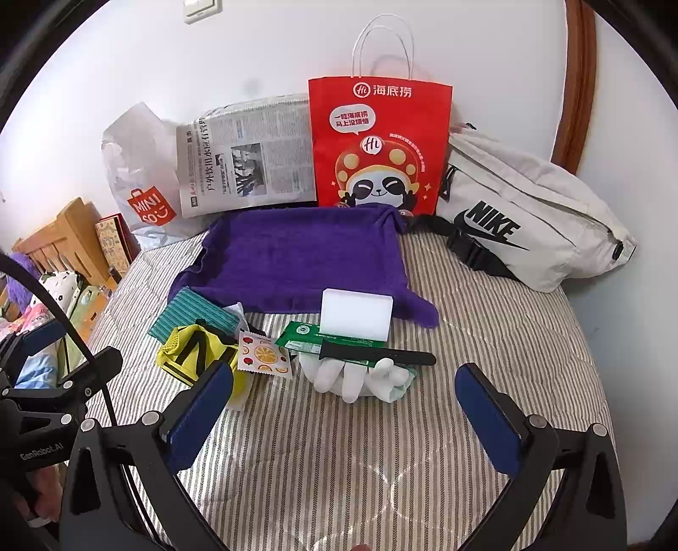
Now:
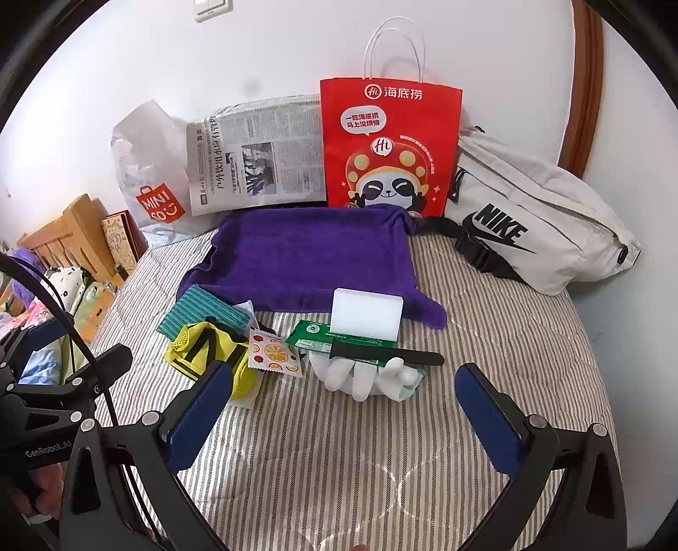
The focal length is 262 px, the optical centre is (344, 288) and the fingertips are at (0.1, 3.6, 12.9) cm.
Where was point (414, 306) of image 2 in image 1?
[405, 305]
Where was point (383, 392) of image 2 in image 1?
[374, 393]
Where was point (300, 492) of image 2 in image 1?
[292, 494]
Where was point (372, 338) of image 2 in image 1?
[362, 339]
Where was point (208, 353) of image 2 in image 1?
[198, 356]
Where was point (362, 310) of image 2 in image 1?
[351, 310]
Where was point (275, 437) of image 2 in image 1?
[266, 439]
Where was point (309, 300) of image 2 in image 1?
[299, 300]
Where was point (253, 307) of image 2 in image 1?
[243, 308]
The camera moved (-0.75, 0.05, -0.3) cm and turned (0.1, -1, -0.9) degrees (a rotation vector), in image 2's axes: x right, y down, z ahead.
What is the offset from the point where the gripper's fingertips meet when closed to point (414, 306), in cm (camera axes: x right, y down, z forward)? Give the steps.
Same point in image 1: (405, 305)
Lens distortion: small
Corrected for the turn = (405, 305) rotated by (-0.1, 1, 0.9) degrees = (410, 307)
Parallax in x = 410 - 414 = -4 px, too small to triangulate
Estimated depth ≈ 32.8 cm
Right of the camera ≈ 9.0 cm
Down from the camera ≈ 2.3 cm
Offset = (right, down, depth) - fingertips = (9.0, 2.3, 32.8) - (0.1, 3.6, 12.9) = (8.9, -1.3, 19.9) cm
Between the fingers? no
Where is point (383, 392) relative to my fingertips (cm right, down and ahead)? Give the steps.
Same point in image 1: (374, 393)
Lens distortion: small
Corrected for the turn = (374, 393) rotated by (-0.1, 1, 0.9) degrees = (377, 394)
Parallax in x = 377 - 383 = -6 px, too small to triangulate
Estimated depth ≈ 25.1 cm
Right of the camera ≈ 4.0 cm
Down from the camera ≈ 10.6 cm
Offset = (right, down, depth) - fingertips = (4.0, 10.6, 25.1) - (0.1, 3.6, 12.9) = (3.9, 7.0, 12.2) cm
Between the fingers? no
